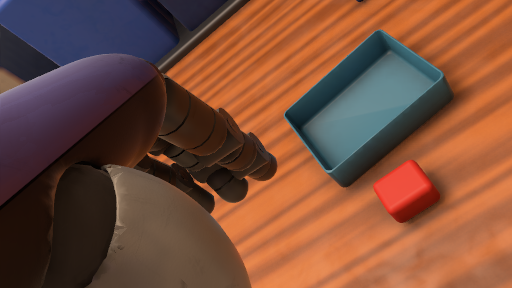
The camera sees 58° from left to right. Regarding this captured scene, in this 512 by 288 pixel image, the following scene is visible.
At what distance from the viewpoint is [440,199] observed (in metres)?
0.535

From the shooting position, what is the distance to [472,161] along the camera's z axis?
1.756ft

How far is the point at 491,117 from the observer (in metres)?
0.549

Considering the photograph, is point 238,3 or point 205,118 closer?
point 205,118

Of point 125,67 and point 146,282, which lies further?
point 125,67

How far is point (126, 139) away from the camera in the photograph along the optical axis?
0.160 meters

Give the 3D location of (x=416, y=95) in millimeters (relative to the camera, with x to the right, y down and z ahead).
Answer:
(219, -66, 625)

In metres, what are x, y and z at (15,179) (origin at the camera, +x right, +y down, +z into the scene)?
(-0.056, 0.008, 0.107)

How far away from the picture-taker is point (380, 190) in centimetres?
54.1

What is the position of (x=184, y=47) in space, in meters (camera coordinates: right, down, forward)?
(-0.166, -0.223, 1.061)

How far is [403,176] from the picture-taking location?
0.533 m

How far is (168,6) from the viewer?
101.7 cm

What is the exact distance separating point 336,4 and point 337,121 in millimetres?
267

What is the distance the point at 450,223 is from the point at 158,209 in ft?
1.512

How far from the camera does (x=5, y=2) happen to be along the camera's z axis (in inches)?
36.30

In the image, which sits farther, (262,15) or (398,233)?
(262,15)

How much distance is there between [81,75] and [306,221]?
0.507 metres

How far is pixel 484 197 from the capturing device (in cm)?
50.6

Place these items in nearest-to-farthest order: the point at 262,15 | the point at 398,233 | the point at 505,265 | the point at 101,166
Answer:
the point at 101,166 → the point at 505,265 → the point at 398,233 → the point at 262,15

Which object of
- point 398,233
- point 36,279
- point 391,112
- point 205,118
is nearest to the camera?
point 36,279

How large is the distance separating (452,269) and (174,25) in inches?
34.36

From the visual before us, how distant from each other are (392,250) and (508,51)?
0.960 ft

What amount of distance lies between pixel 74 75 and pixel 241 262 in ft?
0.282
